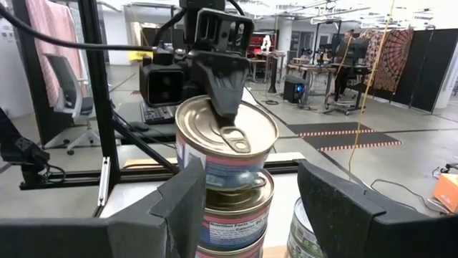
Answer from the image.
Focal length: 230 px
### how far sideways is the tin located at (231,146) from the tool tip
left by 1.1 centimeters

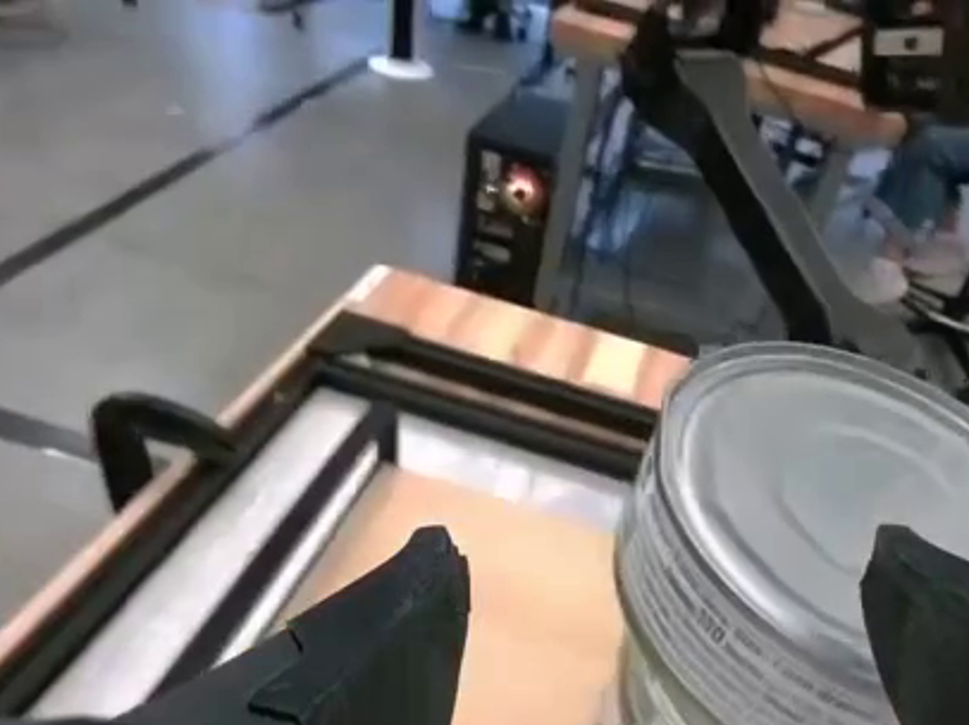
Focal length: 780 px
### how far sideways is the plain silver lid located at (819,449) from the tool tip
right by 3.5 centimeters

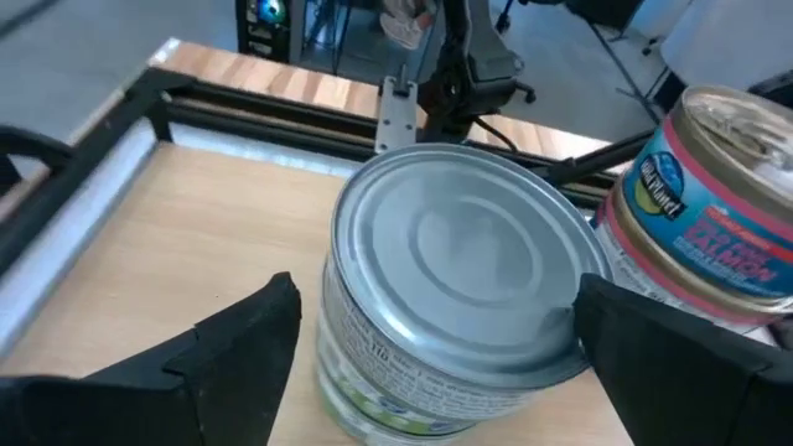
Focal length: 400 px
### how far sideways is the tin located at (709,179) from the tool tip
right by 9.7 centimeters

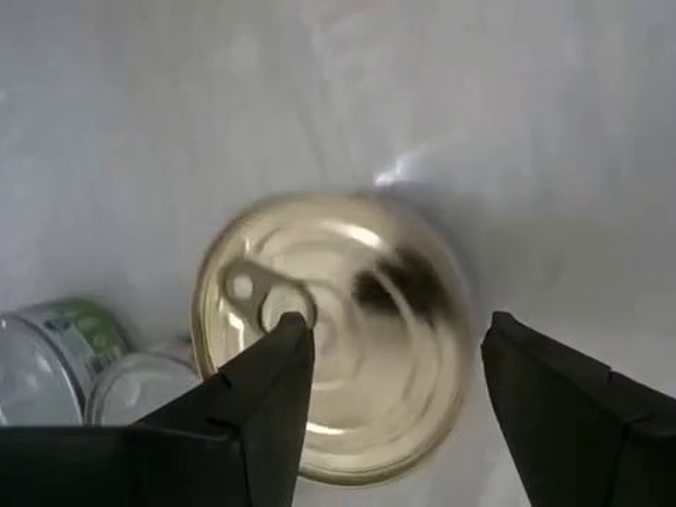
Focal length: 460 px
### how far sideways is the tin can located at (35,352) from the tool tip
left by 15.2 centimeters

